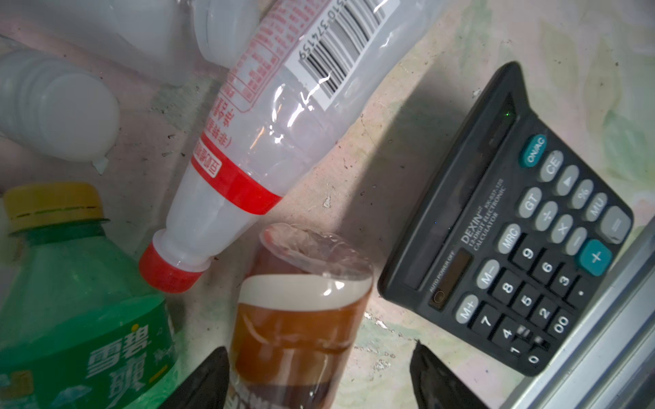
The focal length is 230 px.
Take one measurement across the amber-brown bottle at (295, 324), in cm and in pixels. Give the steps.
Physical size ≈ 4.9 cm
Edges: (237, 311), (355, 339)
Size in the image = √((355 − 237)² + (339 − 311)²) = 121 px
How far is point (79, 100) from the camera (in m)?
0.10
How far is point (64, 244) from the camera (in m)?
0.10
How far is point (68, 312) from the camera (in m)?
0.09
